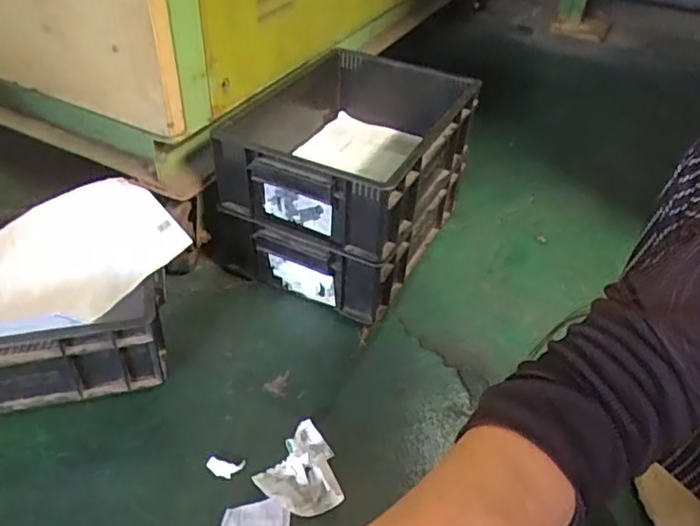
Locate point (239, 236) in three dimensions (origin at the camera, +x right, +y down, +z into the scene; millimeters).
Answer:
(-149, -35, 809)

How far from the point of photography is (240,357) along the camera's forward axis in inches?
29.49

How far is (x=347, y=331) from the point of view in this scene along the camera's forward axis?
794 mm

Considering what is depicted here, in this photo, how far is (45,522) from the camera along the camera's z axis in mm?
591

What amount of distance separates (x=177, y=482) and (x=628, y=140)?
1631 mm

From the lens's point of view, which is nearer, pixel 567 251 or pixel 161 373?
pixel 161 373

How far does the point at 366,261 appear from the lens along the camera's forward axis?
725mm

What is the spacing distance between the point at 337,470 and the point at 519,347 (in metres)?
0.315

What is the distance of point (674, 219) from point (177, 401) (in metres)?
0.541

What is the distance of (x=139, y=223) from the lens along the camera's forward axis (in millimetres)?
732

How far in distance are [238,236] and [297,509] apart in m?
0.367

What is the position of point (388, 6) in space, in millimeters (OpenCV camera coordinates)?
(83, -557, 1295)

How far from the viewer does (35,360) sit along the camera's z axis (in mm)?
616

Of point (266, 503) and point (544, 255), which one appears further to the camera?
point (544, 255)

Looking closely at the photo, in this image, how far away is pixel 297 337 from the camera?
2.556 ft

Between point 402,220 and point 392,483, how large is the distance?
318mm

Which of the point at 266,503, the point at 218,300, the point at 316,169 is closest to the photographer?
the point at 266,503

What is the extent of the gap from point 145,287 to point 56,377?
0.135 m

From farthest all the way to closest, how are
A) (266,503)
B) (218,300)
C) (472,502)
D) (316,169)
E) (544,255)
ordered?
1. (544,255)
2. (218,300)
3. (316,169)
4. (266,503)
5. (472,502)

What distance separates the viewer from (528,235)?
100.6 cm

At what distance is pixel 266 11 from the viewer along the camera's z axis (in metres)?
0.868

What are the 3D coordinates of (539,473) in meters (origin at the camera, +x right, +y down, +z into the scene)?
(0.080, 0.089, 0.252)
